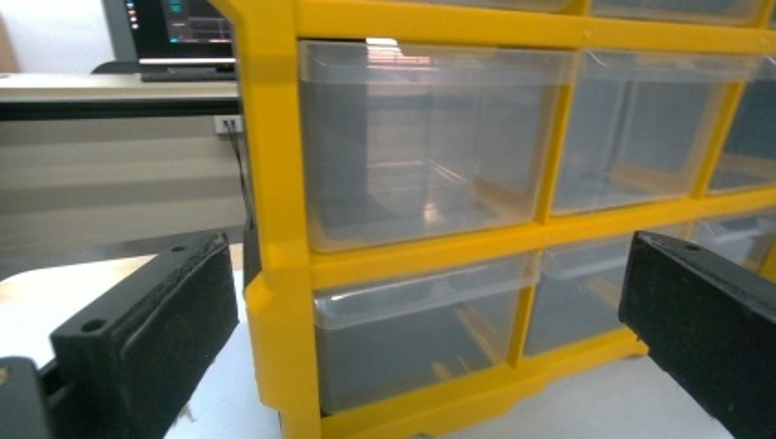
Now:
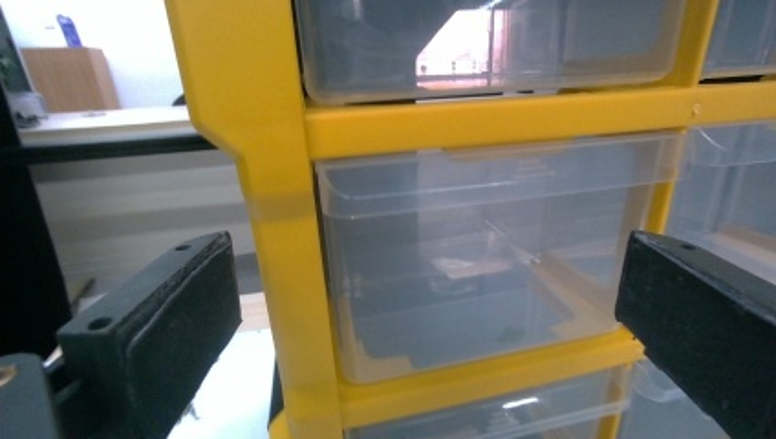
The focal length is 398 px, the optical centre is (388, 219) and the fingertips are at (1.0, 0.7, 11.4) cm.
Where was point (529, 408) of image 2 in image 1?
[462, 281]
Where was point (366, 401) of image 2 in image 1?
[331, 264]
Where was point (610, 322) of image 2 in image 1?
[525, 217]
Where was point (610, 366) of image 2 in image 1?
[525, 250]
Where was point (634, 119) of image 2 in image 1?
[541, 34]
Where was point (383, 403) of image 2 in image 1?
[344, 267]
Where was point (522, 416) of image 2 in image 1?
[457, 286]
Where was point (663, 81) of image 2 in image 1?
[563, 10]
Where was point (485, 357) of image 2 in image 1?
[427, 237]
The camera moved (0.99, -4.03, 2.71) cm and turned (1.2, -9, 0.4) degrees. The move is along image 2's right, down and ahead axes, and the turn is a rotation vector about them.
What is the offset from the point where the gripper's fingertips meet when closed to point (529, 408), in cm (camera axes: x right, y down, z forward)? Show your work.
Same point in image 1: (462, 281)
Lens distortion: small
With the camera's turn undone = (462, 281) rotated by (-1.2, 9, -0.4) degrees = (530, 292)
Parallax in y = 292 - 408 = -116 px
Pixels from centre = 292 - 219 = 73 px
Depth = (focal length * move down - pixels from centre * move ahead) / parallax = (398 * (-4.03) - 73 * 2.71) / (-116) = (-1603.94 - 197.83) / (-116) = -1801.77 / (-116) = 15.5 cm
Right of the camera ≈ 5.6 cm
Down from the camera ≈ 7.5 cm
Offset = (right, down, depth) - fingertips = (5.6, 7.5, 15.5) - (1.0, 0.7, 11.4) = (4.6, 6.8, 4.1) cm
Between the fingers? no
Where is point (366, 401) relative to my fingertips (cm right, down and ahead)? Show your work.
Same point in image 1: (331, 264)
Lens distortion: small
With the camera's turn undone = (331, 264) rotated by (-1.2, 9, -0.4) degrees = (394, 272)
Parallax in y = 272 - 401 = -129 px
Pixels from centre = 272 - 219 = 53 px
Depth = (focal length * move down - pixels from centre * move ahead) / parallax = (398 * (-4.03) - 53 * 2.71) / (-129) = (-1603.94 - 143.63) / (-129) = -1747.57 / (-129) = 13.5 cm
Right of the camera = (x - centre x) * depth / focal length = (366 - 388) * 13.5 / 398 = -0.7 cm
Down from the camera = (y - centre y) * depth / focal length = (401 - 219) * 13.5 / 398 = 6.2 cm
Offset = (right, down, depth) - fingertips = (-0.7, 6.2, 13.5) - (1.0, 0.7, 11.4) = (-1.7, 5.5, 2.1) cm
Between the fingers? no
